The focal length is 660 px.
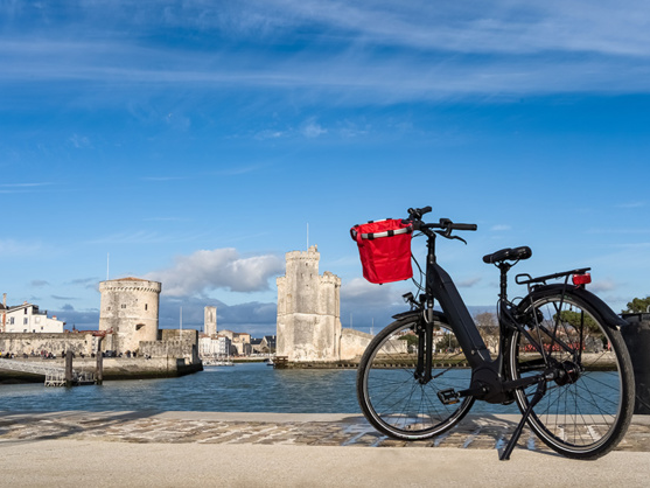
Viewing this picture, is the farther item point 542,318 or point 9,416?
point 9,416

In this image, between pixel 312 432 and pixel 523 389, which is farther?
pixel 312 432

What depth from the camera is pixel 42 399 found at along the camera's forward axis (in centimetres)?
3654

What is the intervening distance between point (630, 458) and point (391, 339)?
1838 millimetres

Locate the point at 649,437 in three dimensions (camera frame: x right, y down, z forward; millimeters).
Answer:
(2512, 1496, 5072)

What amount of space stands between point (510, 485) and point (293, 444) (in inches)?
82.1

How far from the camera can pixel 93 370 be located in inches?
2323

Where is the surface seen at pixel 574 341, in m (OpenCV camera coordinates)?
(1.60, 0.62, 4.21)

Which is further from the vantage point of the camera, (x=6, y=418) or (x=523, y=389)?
(x=6, y=418)

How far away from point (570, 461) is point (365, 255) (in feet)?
6.12

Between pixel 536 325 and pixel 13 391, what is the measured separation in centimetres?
4661

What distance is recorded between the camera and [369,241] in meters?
4.67

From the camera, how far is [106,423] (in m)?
6.70

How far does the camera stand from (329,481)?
361 centimetres

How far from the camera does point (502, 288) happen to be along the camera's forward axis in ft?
14.8

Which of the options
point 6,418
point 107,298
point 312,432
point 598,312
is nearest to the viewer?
point 598,312

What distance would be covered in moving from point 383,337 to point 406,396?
2.01ft

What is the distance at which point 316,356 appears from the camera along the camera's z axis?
7811 cm

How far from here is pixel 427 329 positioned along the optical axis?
4.81 m

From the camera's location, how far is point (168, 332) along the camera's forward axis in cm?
7512

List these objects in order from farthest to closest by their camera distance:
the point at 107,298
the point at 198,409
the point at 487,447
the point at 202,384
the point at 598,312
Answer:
the point at 107,298, the point at 202,384, the point at 198,409, the point at 487,447, the point at 598,312

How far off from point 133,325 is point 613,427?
70.3 meters

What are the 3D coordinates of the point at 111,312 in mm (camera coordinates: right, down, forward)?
(-22334, 7156, 70054)
